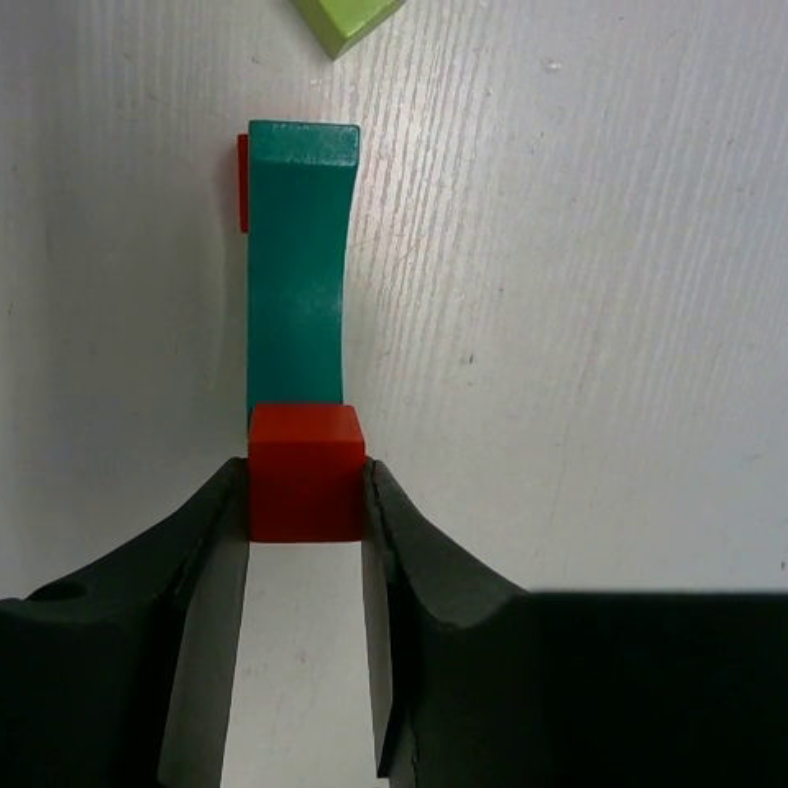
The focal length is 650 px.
Relative to the gripper's fingertips, the closer of the long teal block near (299, 163) and the lime green block near (343, 33) is the long teal block.
Given the location of the red block near (307, 458), the move that brings the lime green block near (343, 33) there in camera terms is 0.8 cm left, 10.3 cm down and 1.8 cm back.
